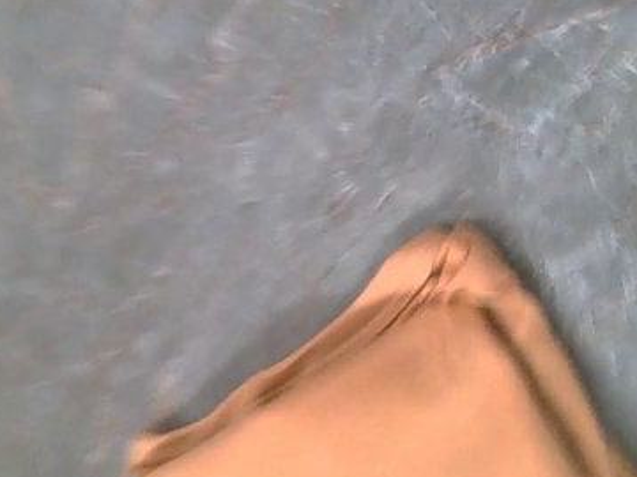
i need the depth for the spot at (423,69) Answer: The spot at (423,69) sits about 20.0cm away.
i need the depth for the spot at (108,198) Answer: The spot at (108,198) sits about 29.0cm away.
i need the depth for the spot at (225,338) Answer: The spot at (225,338) sits about 26.8cm away.
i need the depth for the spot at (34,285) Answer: The spot at (34,285) sits about 33.6cm away.
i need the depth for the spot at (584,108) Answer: The spot at (584,108) sits about 17.7cm away.
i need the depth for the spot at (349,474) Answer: The spot at (349,474) sits about 22.0cm away.
